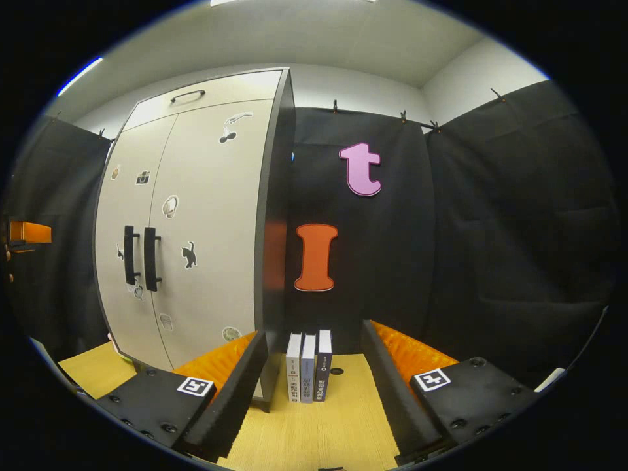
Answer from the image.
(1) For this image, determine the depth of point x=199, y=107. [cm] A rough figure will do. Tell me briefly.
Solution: From the viewpoint of this photo, point x=199, y=107 is 38 cm away.
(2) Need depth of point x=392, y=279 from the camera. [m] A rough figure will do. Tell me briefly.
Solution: Seen from the camera, point x=392, y=279 lies at a depth of 0.91 m.
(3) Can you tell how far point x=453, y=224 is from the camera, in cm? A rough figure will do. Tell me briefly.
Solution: From the lens, point x=453, y=224 is about 86 cm away.
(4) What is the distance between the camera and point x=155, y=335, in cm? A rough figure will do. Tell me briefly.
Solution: From the viewpoint of this photo, point x=155, y=335 is 36 cm away.
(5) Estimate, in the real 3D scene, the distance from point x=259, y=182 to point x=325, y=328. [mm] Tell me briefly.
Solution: distance from point x=259, y=182 to point x=325, y=328 is roughly 795 mm
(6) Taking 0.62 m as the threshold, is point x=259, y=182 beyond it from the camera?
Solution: no
